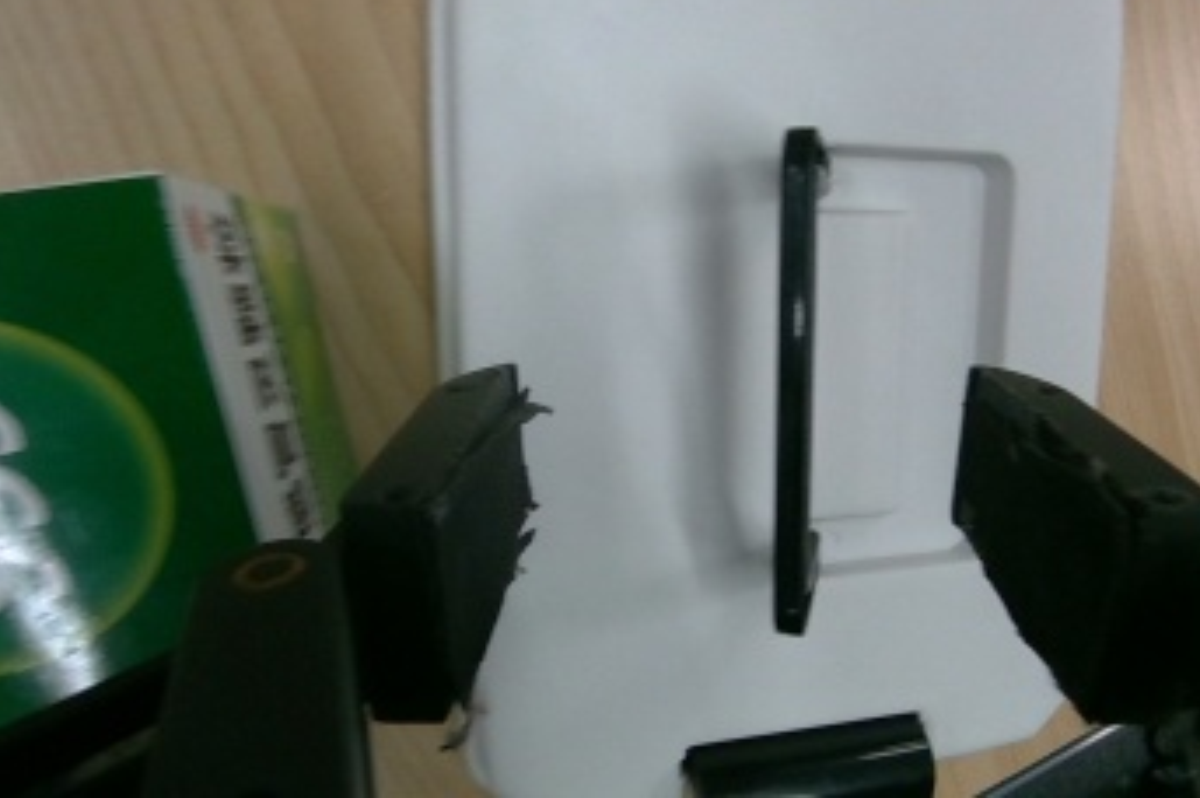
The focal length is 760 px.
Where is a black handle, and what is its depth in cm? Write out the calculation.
Pixel: (802, 166)
Edges: (795, 632), (805, 131)
Size in the image = √((805 − 795)² + (632 − 131)²) = 501 px
Actual size ≈ 10.1 cm
Depth = focal length × actual size / size in the image = 760 × 10.1 / 501 = 15.3 cm
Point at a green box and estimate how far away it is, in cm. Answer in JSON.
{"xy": [145, 439], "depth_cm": 11.5}
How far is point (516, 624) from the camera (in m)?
0.18
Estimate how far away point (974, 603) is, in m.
0.21
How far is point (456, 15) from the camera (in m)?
0.16
